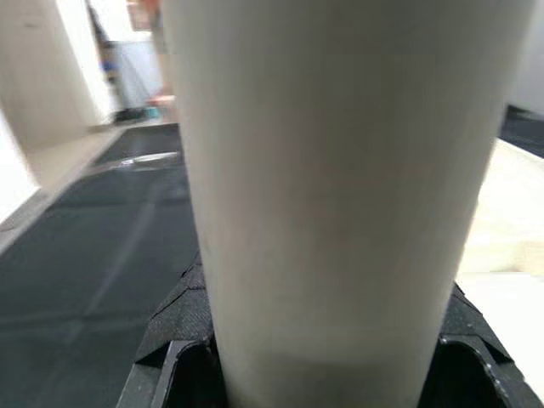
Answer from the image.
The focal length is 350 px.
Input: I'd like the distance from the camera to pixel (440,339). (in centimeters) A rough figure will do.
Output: 6
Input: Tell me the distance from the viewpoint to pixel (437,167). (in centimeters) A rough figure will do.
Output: 4
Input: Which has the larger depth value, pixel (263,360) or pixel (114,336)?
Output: pixel (114,336)
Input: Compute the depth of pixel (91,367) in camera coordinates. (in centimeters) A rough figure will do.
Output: 28
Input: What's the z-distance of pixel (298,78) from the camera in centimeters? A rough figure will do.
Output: 4
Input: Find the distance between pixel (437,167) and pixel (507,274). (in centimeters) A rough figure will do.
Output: 32
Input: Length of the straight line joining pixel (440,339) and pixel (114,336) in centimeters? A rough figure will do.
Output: 32
